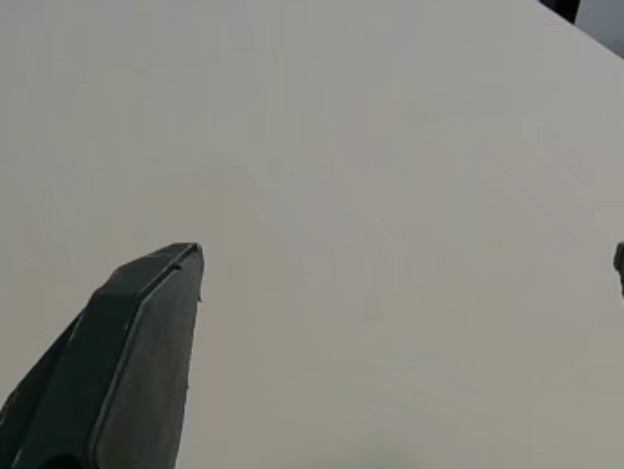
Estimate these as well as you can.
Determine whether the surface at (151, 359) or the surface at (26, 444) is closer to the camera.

the surface at (26, 444)

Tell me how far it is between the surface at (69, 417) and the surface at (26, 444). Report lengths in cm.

approx. 0.5 cm

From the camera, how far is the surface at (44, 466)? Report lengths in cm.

approx. 7.5 cm

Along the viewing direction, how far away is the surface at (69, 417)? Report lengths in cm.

approx. 8.0 cm

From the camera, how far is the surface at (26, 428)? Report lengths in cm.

approx. 7.9 cm

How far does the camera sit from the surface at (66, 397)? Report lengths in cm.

approx. 8.2 cm

